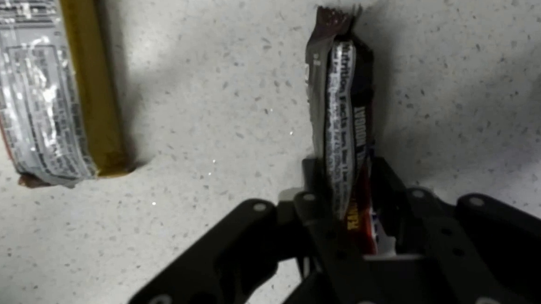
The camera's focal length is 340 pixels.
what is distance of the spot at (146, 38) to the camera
155 millimeters.
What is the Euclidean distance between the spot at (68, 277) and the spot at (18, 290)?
Just about 32 millimeters.
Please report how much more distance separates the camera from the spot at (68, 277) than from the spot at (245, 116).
It's 33 millimeters farther away.
